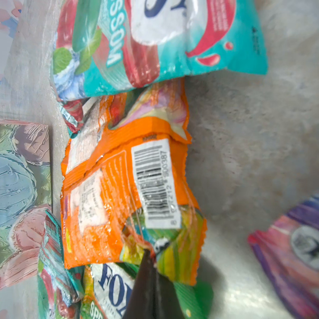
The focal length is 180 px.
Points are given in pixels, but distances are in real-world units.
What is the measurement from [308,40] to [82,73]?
0.113 meters

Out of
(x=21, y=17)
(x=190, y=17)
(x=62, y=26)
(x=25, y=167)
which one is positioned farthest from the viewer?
(x=21, y=17)

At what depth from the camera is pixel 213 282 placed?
108 millimetres

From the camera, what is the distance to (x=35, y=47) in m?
0.278

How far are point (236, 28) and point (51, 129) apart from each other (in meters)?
0.262

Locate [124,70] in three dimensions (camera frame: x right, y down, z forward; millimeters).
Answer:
(-18, -42, 91)

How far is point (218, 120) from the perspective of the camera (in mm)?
101

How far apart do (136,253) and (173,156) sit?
4.7 cm

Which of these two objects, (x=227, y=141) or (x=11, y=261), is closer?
(x=227, y=141)

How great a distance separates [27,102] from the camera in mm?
320

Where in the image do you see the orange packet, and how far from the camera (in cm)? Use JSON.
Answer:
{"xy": [111, 193], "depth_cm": 9.6}

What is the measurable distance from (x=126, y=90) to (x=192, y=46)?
0.123 feet

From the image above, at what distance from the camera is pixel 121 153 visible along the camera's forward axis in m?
0.094

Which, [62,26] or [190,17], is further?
[62,26]

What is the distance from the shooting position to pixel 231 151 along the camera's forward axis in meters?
0.098

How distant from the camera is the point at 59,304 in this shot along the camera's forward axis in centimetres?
17.0

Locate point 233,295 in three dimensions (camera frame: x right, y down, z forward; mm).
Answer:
(41, 71, 101)

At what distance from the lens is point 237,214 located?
98 mm
